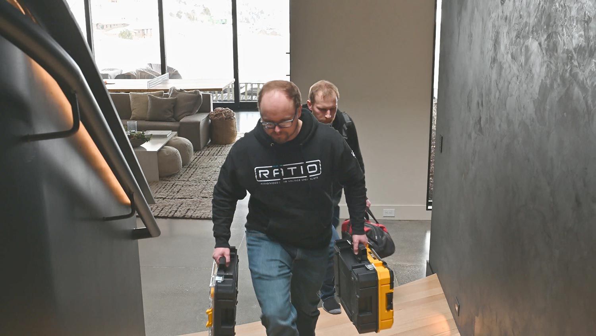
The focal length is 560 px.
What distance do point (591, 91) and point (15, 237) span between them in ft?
5.58

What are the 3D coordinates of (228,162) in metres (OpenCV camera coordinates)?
(-0.31, -0.02, 2.50)

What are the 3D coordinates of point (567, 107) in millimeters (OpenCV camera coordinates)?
(870, -195, 1810)

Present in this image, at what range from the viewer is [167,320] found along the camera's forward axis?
12.7ft

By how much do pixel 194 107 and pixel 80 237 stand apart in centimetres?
771

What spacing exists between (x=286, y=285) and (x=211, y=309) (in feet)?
1.21

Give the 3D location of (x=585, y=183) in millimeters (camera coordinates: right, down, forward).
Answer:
(856, 47, 1675)

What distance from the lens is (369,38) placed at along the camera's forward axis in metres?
5.54

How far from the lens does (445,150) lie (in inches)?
150

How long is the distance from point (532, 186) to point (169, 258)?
3.62 metres

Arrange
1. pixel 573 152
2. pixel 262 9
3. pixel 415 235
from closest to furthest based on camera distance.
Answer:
pixel 573 152 → pixel 415 235 → pixel 262 9

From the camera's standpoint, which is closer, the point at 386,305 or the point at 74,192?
the point at 74,192

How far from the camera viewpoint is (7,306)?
154 centimetres

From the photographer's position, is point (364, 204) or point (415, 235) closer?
point (364, 204)

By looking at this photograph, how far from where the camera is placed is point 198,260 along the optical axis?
195 inches

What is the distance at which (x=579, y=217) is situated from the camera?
1708mm

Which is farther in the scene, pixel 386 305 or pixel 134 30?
pixel 134 30

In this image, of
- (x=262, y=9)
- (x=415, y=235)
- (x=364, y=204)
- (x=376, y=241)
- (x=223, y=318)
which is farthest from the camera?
(x=262, y=9)

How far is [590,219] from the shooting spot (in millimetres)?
1634

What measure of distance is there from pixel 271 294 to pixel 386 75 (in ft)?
12.0

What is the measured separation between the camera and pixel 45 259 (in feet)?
5.64

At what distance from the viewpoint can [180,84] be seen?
457 inches

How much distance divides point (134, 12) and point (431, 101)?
9678 millimetres
